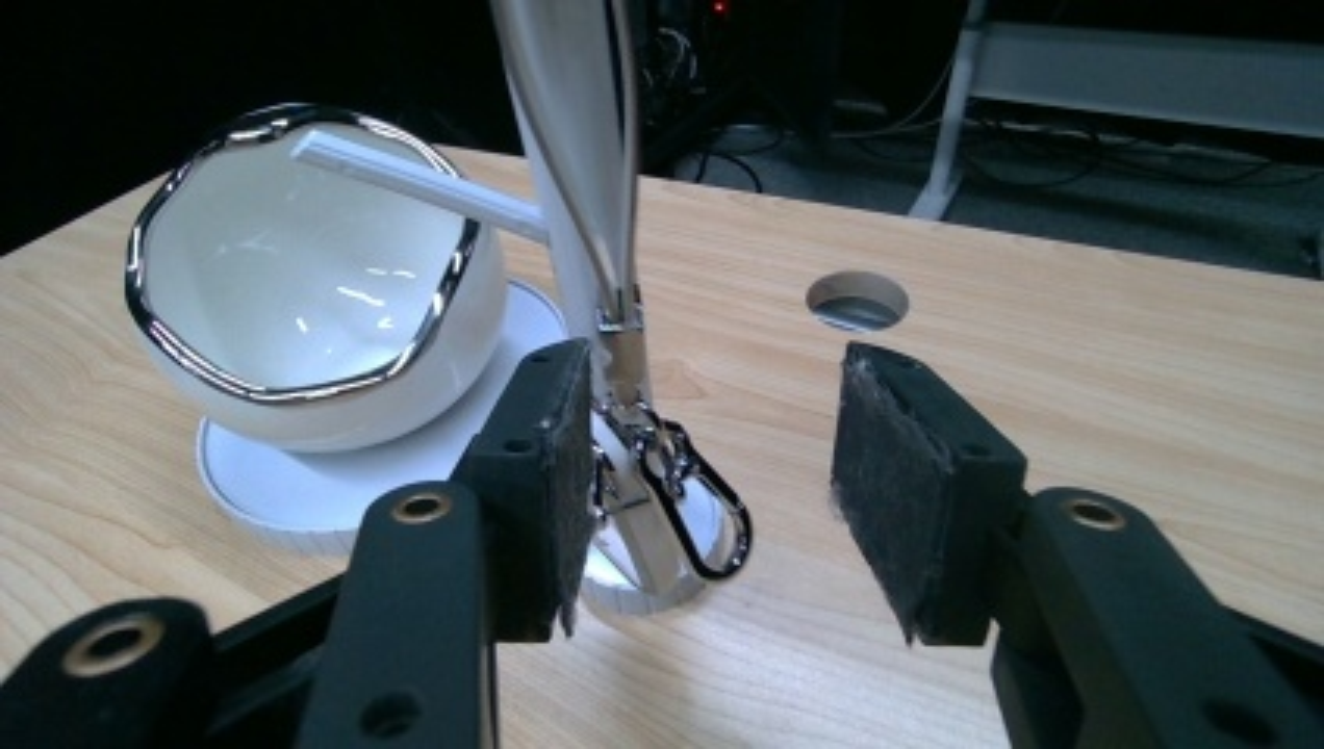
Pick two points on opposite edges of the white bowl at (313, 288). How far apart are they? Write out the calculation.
Real size ≈ 13.1 cm
Edges: (193, 156), (445, 407)
Apparent size = sqrt((445 - 193)^2 + (407 - 156)^2) = 356 px
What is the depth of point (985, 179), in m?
1.660
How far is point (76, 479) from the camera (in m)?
0.303
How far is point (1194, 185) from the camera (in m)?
1.553
